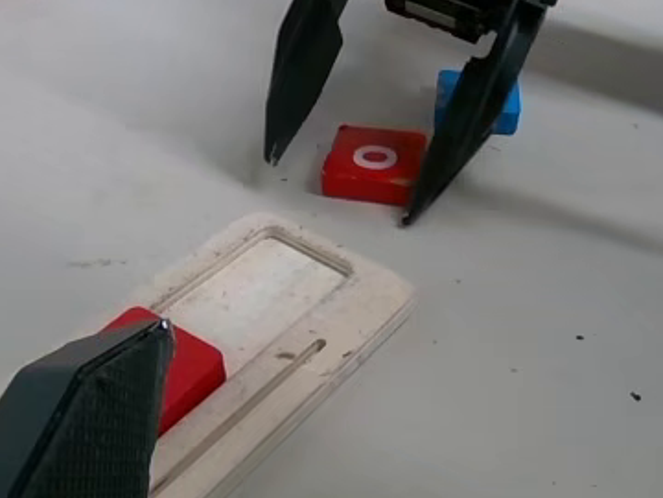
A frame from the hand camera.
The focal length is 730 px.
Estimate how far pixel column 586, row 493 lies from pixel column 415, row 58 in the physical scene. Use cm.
21.0 cm

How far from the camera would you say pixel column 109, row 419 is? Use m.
0.080 m

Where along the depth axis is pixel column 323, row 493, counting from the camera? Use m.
0.154 m

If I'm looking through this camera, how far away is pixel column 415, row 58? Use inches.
12.3 in

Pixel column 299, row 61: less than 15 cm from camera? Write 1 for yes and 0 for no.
0

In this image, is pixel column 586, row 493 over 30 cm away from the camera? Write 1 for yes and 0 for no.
0

